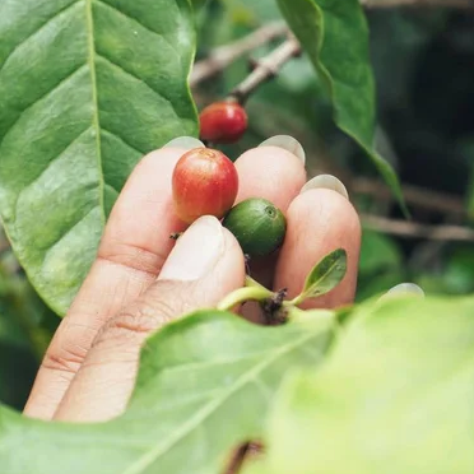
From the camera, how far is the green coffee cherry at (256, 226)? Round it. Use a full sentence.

Seen from the camera, the green coffee cherry at (256, 226) lies at a depth of 11 inches.

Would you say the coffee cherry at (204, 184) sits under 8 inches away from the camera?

No

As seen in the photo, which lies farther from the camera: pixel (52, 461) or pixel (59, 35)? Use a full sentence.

Between pixel (52, 461) and pixel (59, 35), the object deeper in the scene is pixel (59, 35).

